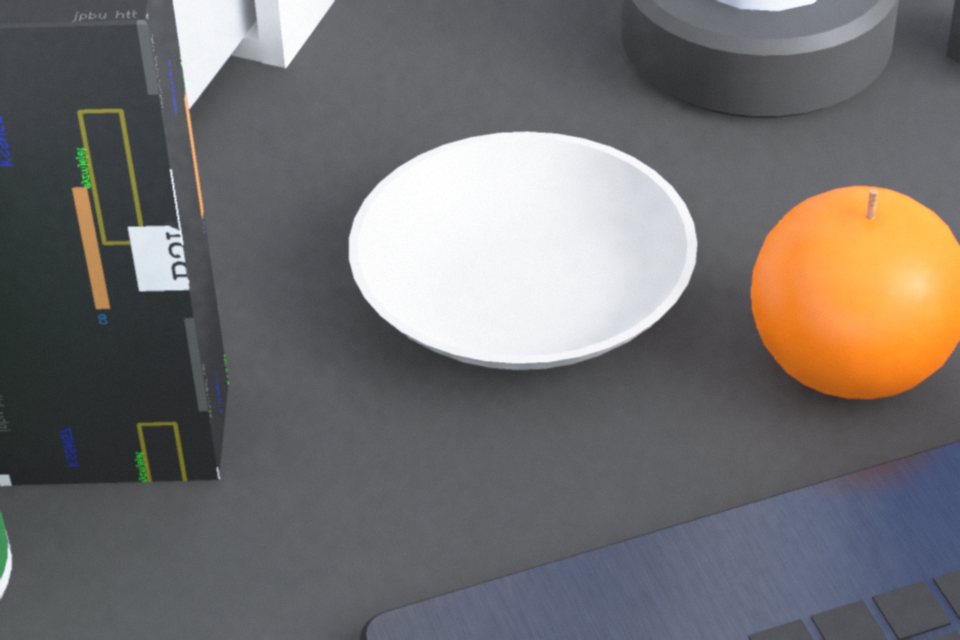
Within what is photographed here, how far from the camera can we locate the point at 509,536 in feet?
2.09

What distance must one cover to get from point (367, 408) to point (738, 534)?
12.8 cm

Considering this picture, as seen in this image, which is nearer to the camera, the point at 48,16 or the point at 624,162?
the point at 48,16

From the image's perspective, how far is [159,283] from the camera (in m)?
0.60

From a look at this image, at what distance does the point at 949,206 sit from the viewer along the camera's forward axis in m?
0.74

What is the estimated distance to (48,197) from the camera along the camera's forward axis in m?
0.58

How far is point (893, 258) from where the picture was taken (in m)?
0.64

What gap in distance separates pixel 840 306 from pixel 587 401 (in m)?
0.09

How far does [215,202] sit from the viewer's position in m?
0.75

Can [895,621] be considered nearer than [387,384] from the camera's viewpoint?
Yes

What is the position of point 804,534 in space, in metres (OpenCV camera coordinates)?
(0.093, 0.062, 0.620)

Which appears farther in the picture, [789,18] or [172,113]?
[789,18]

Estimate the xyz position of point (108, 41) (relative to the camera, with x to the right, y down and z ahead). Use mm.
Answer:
(-94, -70, 542)

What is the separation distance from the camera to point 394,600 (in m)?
0.62

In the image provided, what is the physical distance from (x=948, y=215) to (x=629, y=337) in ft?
0.47

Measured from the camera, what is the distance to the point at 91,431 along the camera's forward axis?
2.099ft

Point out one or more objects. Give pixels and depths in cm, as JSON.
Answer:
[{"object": "bowl", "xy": [522, 249], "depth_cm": 72.4}]

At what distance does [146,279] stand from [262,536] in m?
0.09
